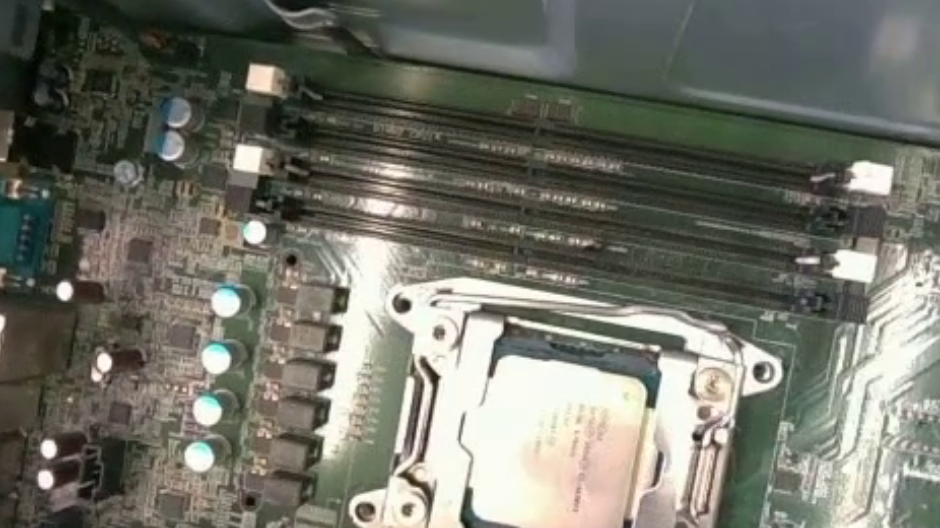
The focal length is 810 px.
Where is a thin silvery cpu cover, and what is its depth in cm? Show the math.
Position in the image: (429, 415)
Opposite edges: (402, 408), (726, 466)
Size in pixels = sqrt((726 - 402)^2 + (466 - 408)^2) = 329 px
Physical size: about 8.3 cm
Distance from the camera = focal length * physical size / size in pixels = 810 * 8.3 / 329 = 20.4 cm
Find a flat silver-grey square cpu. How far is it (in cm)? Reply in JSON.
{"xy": [557, 437], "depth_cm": 20.1}
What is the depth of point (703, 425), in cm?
20.0
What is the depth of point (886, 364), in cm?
20.1
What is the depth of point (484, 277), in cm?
21.0
